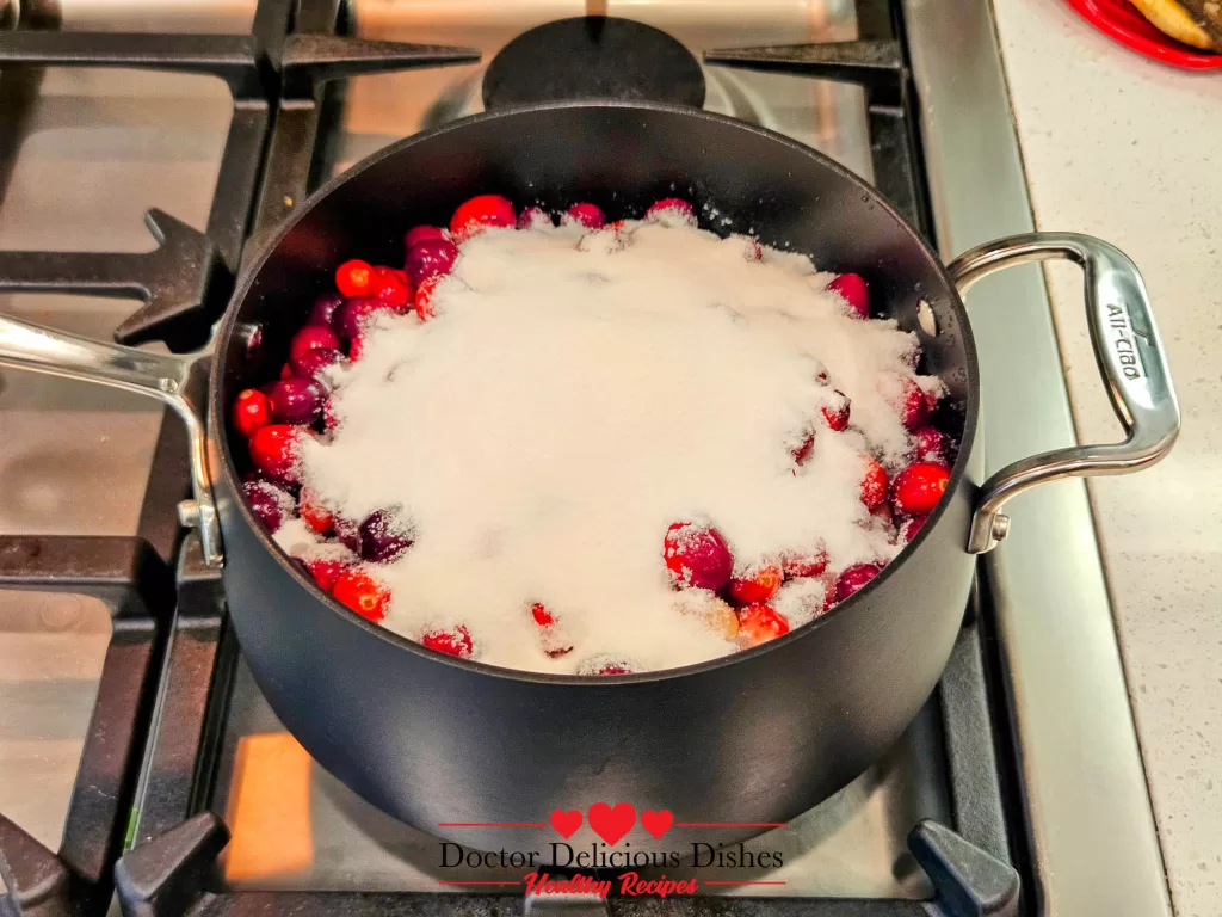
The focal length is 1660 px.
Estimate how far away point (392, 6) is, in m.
0.734
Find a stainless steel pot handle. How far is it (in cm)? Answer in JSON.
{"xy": [1114, 357], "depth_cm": 46.7}
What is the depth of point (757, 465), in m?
0.492
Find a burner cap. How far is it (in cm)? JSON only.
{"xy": [592, 65], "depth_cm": 68.2}
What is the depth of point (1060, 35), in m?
0.746
